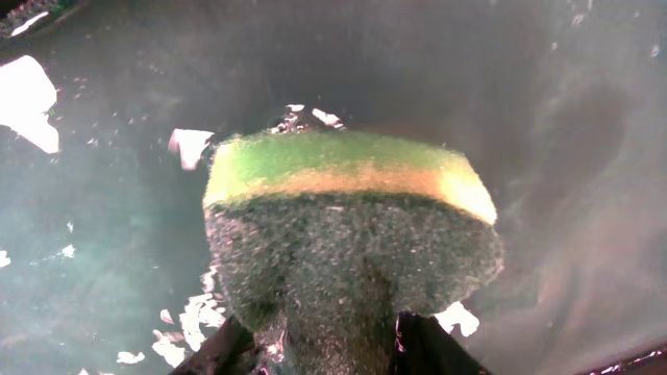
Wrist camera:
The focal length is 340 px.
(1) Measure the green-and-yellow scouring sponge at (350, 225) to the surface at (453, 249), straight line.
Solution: 2.2 centimetres
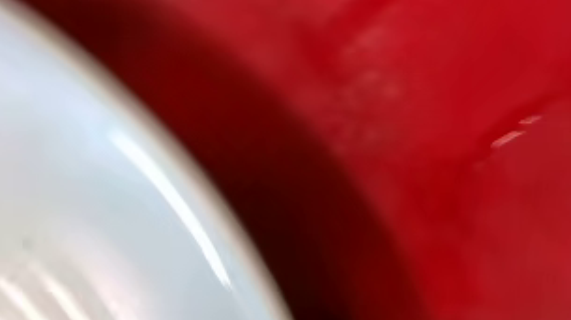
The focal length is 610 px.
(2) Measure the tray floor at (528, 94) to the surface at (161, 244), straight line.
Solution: 6.0 centimetres
